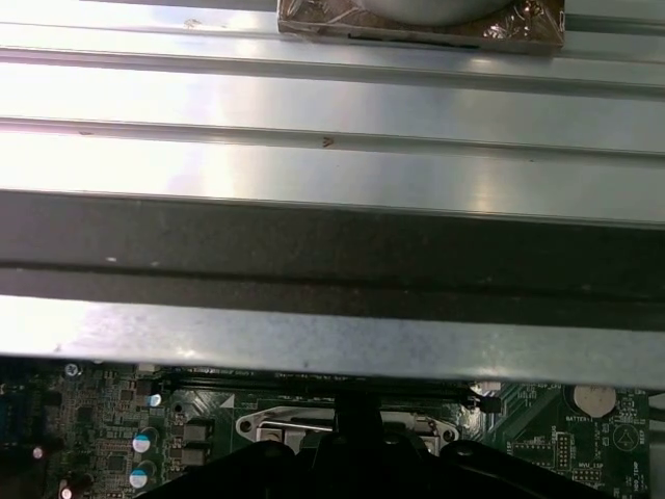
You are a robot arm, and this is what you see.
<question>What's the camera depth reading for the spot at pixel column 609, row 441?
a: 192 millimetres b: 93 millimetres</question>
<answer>a: 192 millimetres</answer>
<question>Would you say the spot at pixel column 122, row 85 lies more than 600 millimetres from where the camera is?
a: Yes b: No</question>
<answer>b: No</answer>
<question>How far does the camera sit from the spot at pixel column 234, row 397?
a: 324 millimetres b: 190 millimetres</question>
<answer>b: 190 millimetres</answer>
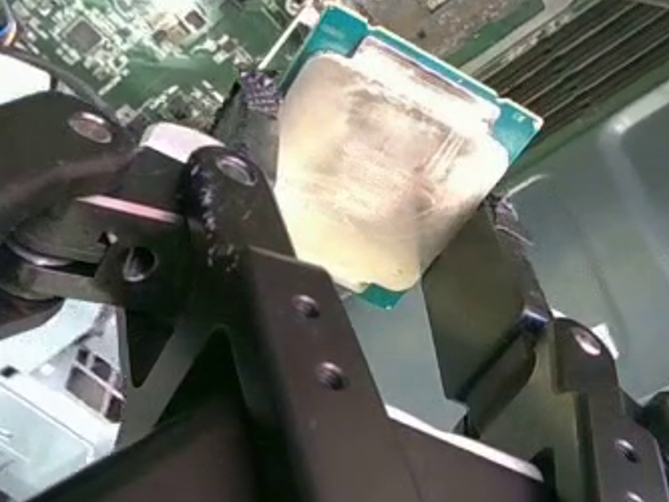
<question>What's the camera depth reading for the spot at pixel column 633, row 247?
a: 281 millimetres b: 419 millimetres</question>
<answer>a: 281 millimetres</answer>
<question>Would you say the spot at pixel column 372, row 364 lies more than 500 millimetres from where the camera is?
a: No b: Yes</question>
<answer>a: No</answer>
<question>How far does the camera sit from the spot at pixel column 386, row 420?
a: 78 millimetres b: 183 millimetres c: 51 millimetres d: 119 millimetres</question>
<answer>a: 78 millimetres</answer>
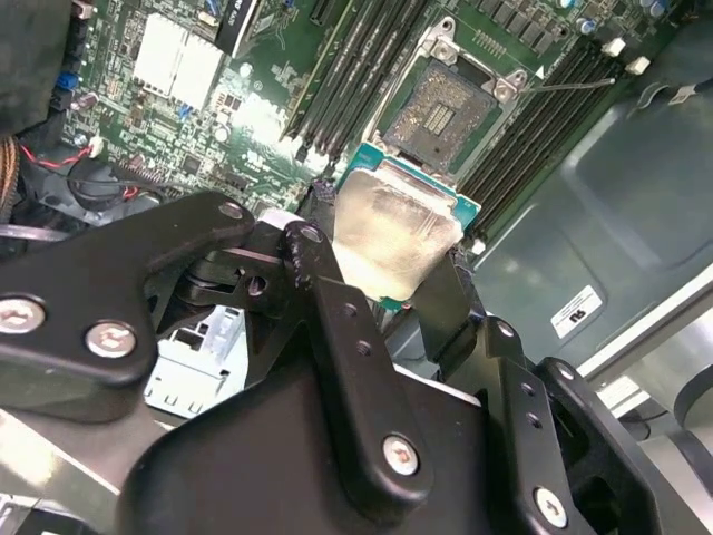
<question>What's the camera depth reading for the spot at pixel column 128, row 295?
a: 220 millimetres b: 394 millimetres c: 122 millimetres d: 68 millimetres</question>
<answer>d: 68 millimetres</answer>
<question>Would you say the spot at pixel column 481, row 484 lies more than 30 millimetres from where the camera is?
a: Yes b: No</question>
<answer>a: Yes</answer>
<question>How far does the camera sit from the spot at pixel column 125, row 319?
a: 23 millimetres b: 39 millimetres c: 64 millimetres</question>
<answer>c: 64 millimetres</answer>
